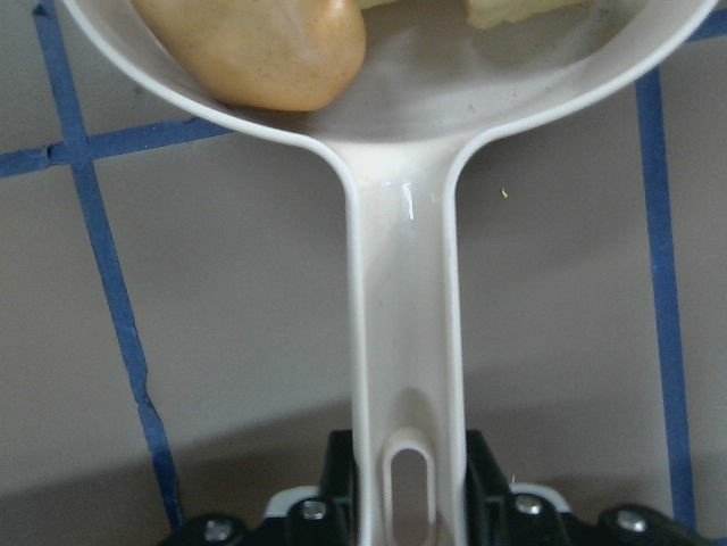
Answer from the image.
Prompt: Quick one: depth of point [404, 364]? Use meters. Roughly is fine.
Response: ~0.15 m

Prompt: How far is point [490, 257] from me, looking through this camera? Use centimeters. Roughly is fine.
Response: ~23 cm

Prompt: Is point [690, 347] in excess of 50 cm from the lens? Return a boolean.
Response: False

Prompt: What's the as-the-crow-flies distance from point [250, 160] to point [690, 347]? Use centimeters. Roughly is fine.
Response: ~21 cm

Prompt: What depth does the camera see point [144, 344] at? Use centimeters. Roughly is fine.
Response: ~24 cm

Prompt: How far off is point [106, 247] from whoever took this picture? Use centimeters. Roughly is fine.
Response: ~23 cm

